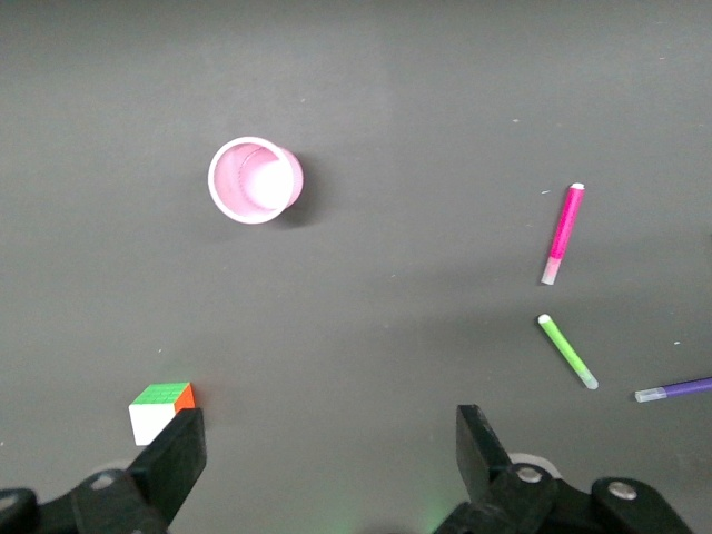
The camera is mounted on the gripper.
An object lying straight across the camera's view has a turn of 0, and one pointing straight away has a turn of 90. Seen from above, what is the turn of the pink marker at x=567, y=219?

78°

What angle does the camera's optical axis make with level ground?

78°

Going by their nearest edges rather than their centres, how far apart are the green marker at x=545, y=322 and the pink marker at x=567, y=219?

42mm

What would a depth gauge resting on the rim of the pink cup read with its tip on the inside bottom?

95mm

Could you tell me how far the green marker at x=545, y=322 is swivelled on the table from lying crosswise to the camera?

51°

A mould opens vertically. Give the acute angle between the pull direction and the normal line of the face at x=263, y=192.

4°

